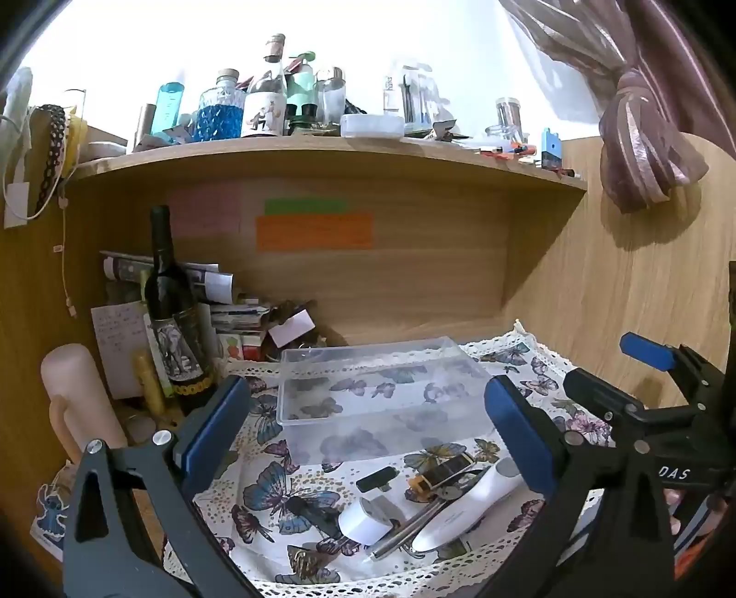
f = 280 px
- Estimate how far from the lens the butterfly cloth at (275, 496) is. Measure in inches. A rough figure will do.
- 9 in
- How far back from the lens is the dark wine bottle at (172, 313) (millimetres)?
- 279 mm
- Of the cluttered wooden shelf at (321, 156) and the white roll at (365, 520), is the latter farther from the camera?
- no
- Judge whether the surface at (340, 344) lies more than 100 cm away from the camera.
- no
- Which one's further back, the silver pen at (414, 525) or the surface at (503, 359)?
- the surface at (503, 359)
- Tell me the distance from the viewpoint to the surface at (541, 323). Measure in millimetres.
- 486 mm
